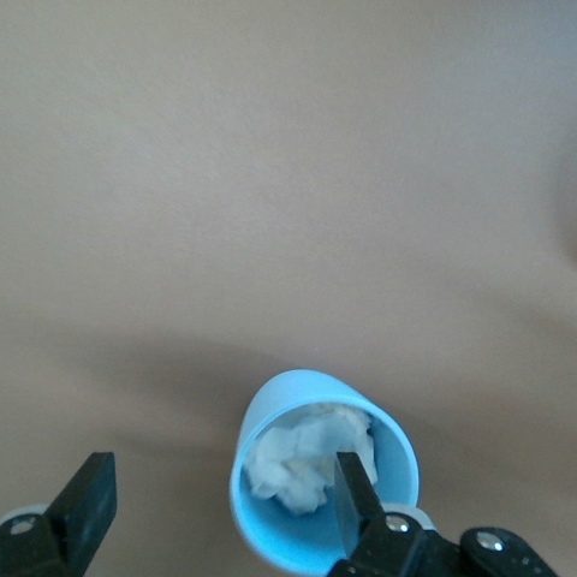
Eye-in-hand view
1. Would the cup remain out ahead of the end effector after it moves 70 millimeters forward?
no
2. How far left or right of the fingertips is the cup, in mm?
right 34
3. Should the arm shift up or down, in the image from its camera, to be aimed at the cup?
down
